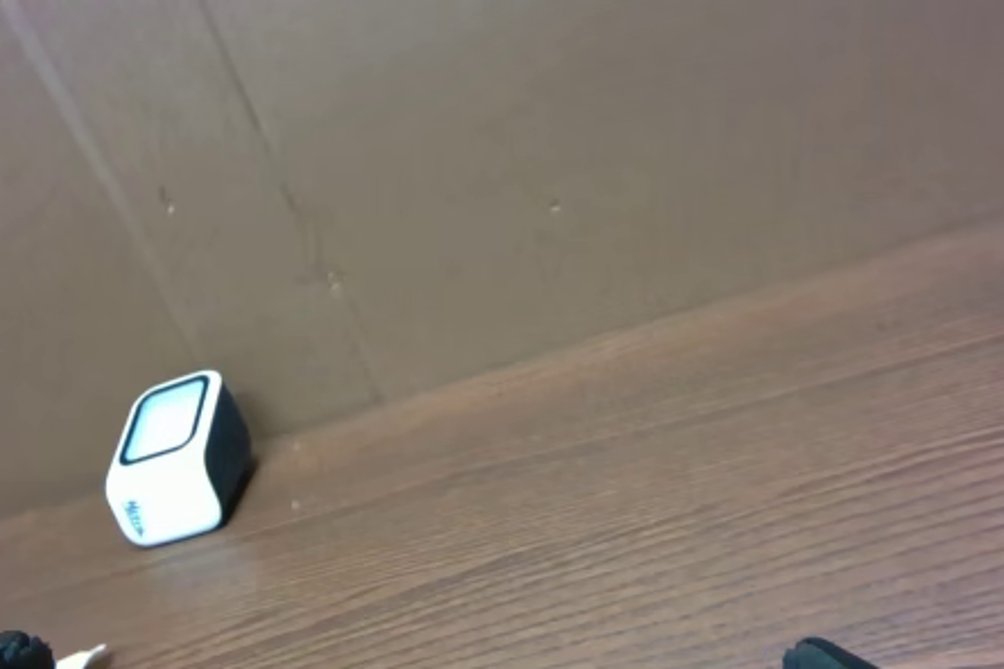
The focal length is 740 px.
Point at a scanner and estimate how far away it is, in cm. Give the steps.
Position in the image: (177, 459)
Opposite edges: (106, 484), (250, 436)
Span in the image = sqrt((250 - 106)^2 + (484 - 436)^2) = 152 px
Real span ≈ 12.0 cm
Distance = focal length * real span / span in the image = 740 * 12.0 / 152 = 58.4 cm
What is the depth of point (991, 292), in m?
0.460
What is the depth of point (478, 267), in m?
0.603
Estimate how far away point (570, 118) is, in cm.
53.9
